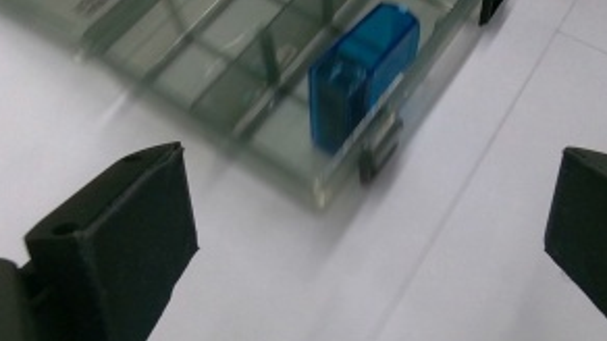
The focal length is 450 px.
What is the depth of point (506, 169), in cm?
21.9
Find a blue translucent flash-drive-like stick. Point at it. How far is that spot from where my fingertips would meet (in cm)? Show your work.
Where the fingertips would meet: at (361, 194), depth ~ 10.8 cm
Blue translucent flash-drive-like stick: at (366, 59), depth ~ 18.0 cm
Ahead = object depth - fingertip depth = 18.0 - 10.8 = 7.2 cm
Right of the fingertips ~ 0.6 cm
Down from the fingertips ~ -5.7 cm
Total distance = sqrt(ahead**2 + right**2 + down**2) = sqrt(7.2**2 + 0.6**2 + (-5.7)**2) = 9.2 cm
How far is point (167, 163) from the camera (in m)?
0.089
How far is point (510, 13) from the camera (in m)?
0.256
